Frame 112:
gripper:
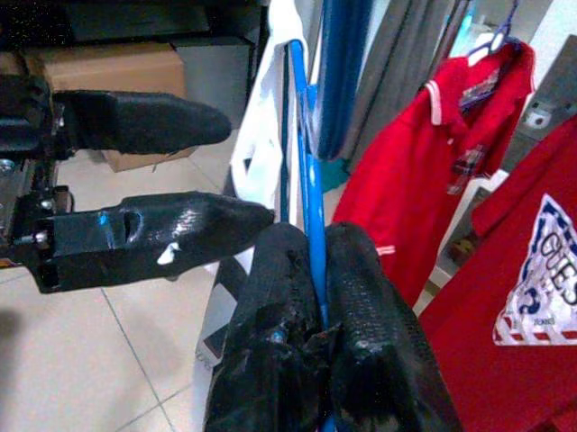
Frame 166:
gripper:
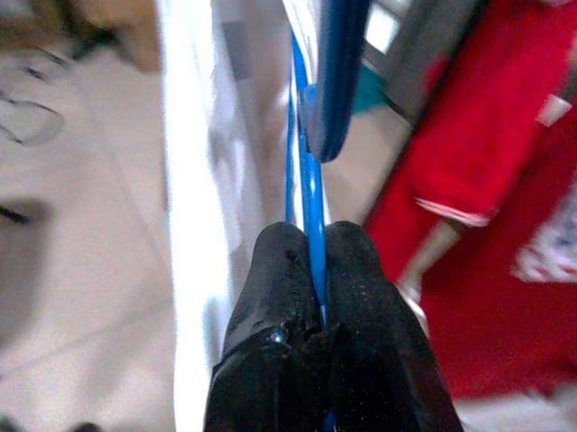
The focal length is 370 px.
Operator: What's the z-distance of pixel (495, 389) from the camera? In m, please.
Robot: About 0.512 meters.
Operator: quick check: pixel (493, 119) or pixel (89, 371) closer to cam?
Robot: Pretty sure it's pixel (493, 119).
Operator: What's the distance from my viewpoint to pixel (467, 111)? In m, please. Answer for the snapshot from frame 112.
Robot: That's 0.553 meters.
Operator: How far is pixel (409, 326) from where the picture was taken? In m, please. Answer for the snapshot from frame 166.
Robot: I'd estimate 0.061 meters.
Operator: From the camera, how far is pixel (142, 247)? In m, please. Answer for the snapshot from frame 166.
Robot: Estimated at 0.944 meters.
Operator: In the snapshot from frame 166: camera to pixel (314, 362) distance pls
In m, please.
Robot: Close to 0.061 meters.
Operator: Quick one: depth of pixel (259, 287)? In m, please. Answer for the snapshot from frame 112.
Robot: Maybe 0.069 meters.
